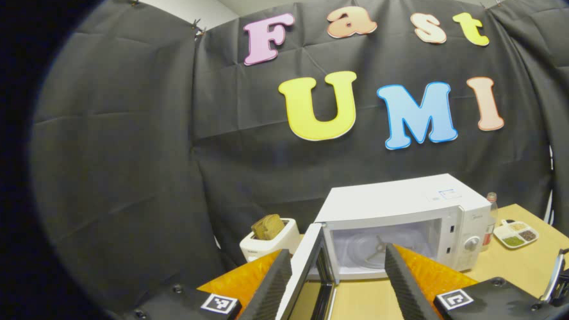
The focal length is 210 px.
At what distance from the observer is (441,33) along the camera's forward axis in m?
0.641

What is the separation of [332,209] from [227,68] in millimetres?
953

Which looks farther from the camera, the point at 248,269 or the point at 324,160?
the point at 324,160

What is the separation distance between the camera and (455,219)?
0.336 m

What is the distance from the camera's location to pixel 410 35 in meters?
0.706

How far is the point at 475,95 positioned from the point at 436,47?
34.5 cm

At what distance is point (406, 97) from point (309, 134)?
19.03 inches

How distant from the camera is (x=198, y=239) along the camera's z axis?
87.7 cm

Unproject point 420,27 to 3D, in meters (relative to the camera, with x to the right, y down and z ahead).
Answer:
(0.650, -0.816, 0.677)

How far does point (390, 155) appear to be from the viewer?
799mm

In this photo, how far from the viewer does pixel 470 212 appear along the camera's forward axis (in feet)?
0.973

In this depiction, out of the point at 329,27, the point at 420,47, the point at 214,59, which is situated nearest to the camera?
the point at 420,47

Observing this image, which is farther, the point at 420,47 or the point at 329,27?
the point at 329,27

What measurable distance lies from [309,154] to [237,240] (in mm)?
632

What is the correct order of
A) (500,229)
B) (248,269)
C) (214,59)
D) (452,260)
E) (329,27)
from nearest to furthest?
(248,269) < (452,260) < (500,229) < (329,27) < (214,59)

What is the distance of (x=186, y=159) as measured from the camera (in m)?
0.903

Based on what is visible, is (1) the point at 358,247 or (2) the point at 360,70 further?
(2) the point at 360,70

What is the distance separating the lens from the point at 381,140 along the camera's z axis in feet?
2.645

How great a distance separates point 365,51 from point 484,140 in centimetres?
77.2

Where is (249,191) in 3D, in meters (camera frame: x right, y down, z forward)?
(-0.166, 0.162, 0.932)

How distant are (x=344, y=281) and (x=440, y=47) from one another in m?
1.252

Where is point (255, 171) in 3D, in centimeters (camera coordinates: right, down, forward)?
(-13.1, 5.8, 92.0)

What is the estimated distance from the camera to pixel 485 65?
0.564 metres
